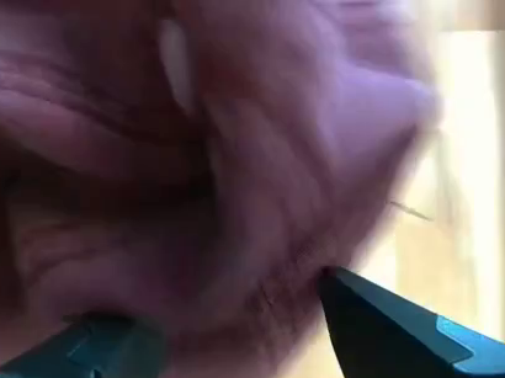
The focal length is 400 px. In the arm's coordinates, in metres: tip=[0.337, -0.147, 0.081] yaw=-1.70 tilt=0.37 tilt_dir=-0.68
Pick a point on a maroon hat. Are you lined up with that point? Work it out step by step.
Maroon hat: at (232, 246)
Going straight down, the gripper lands at: (255, 290)
Gap right in the picture ≈ -0.010 m
Gap up in the picture ≈ 0.014 m
Picture right, in the arm's axes = (cos(yaw), sin(yaw)) = (cos(-1.70), sin(-1.70)) = (-0.129, -0.992)
Picture up, in the arm's axes = (-sin(yaw), cos(yaw)) = (0.992, -0.129)
Move = gap right × picture right + gap up × picture up = -0.010 × (-0.129, -0.992) + 0.014 × (0.992, -0.129) = (0.015, 0.008) m
Goal = tip + move = (0.337, -0.147) + (0.015, 0.008) = (0.352, -0.139) m
Length of the move = √(0.015² + 0.008²) = 0.017 m
Lined up (within 0.02 m)? 0.017 < 0.02, so yes
